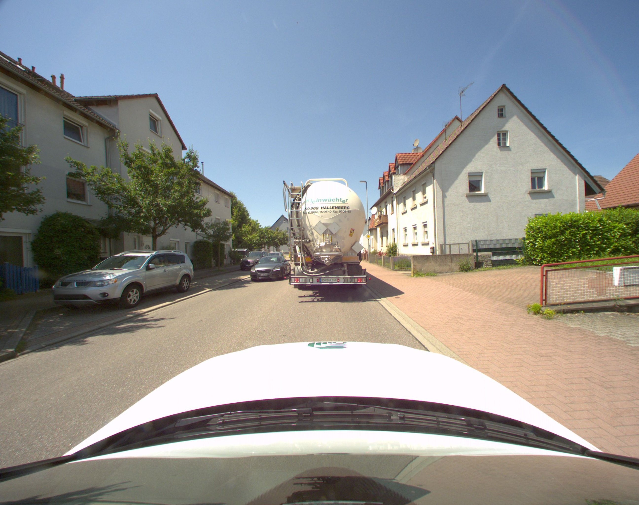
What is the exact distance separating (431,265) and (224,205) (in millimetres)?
24024

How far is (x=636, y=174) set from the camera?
20988 mm

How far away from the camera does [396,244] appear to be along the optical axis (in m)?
24.5

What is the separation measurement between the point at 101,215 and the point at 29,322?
942cm

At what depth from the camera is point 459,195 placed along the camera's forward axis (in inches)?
609

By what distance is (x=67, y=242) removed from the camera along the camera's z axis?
9.76 metres

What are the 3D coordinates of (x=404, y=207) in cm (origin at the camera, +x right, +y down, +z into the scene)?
(757, -405, 2242)

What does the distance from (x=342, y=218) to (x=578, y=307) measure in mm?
5505

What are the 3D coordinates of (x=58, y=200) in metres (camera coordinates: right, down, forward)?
(-11.72, -2.23, 10.56)

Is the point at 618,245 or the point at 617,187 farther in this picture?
the point at 617,187

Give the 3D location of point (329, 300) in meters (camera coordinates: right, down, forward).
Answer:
(0.16, 1.49, 7.34)

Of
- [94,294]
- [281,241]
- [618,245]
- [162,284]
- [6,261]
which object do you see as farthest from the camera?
[281,241]

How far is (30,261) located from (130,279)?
21.9 feet

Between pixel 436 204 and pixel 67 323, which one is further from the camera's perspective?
pixel 436 204

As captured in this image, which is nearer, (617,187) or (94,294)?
(94,294)

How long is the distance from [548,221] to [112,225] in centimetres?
1930

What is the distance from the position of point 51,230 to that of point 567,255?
21.4m

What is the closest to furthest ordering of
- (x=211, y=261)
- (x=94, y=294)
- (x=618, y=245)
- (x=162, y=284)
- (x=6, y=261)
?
(x=94, y=294), (x=162, y=284), (x=6, y=261), (x=618, y=245), (x=211, y=261)

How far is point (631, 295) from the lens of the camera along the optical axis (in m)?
4.80

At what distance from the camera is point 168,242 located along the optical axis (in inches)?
666

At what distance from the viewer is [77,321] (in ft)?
18.7

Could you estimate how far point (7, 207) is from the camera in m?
4.96

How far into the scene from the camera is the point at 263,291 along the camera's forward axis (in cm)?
940
